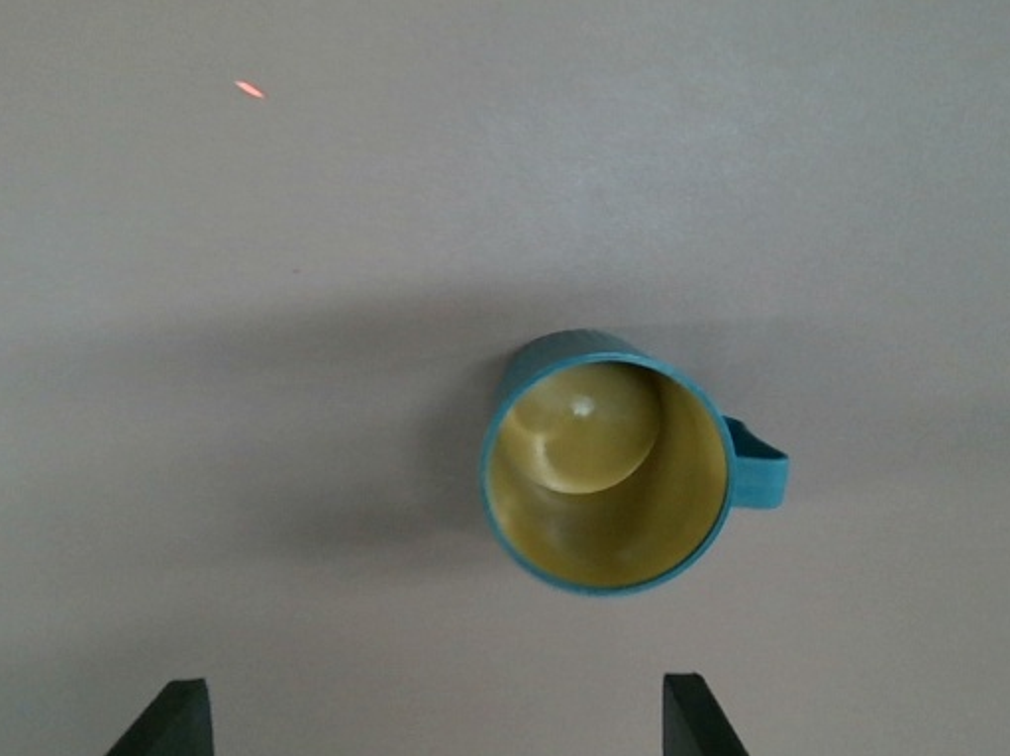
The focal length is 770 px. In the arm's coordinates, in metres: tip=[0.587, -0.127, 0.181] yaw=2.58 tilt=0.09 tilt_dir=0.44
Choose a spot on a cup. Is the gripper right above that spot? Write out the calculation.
Cup: at (612, 466)
Where the gripper would land: (480, 462)
Offset right in the picture ~ 0.059 m
Offset up in the picture ~ 0.000 m
Picture right, in the arm's axes = (cos(yaw), sin(yaw)) = (cos(2.58), sin(2.58)) = (-0.846, 0.533)
Picture up, in the arm's axes = (-sin(yaw), cos(yaw)) = (-0.533, -0.846)
Move = offset right * picture right + offset up * picture up = 0.059 * (-0.846, 0.533) + 0.000 * (-0.533, -0.846) = (-0.050, 0.031) m
Target = tip + move = (0.587, -0.127) + (-0.050, 0.031) = (0.537, -0.096) m
Distance to move = sqrt((-0.050)**2 + 0.031**2) = 0.059 m
Lined up (within 0.02 m)? 0.059 >= 0.02, so no
